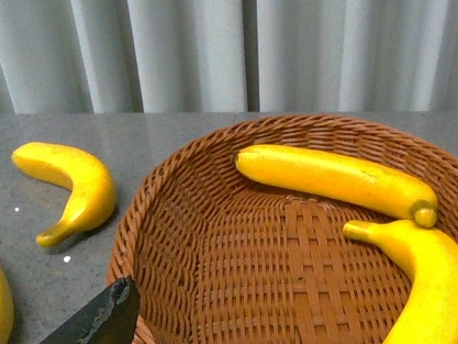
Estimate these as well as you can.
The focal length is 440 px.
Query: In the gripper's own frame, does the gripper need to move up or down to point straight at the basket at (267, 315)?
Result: down
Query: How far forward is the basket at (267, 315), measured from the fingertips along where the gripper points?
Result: 12.8 cm
